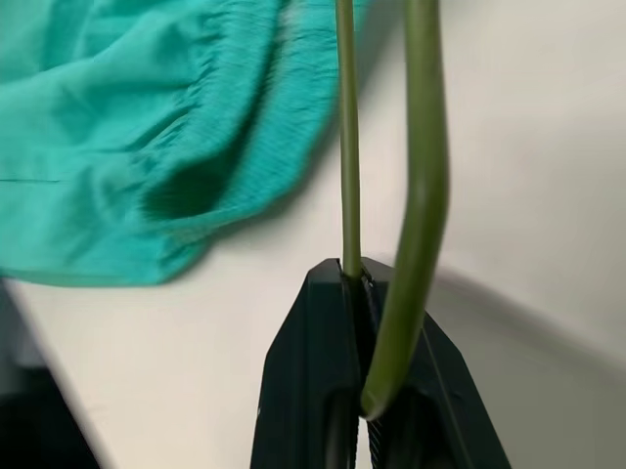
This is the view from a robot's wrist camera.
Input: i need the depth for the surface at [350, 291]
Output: 2.9 inches
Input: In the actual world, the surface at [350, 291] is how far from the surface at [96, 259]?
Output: 5.5 inches
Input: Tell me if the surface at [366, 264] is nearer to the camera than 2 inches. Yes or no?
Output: no
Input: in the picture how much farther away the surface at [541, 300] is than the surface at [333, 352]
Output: 1.1 inches
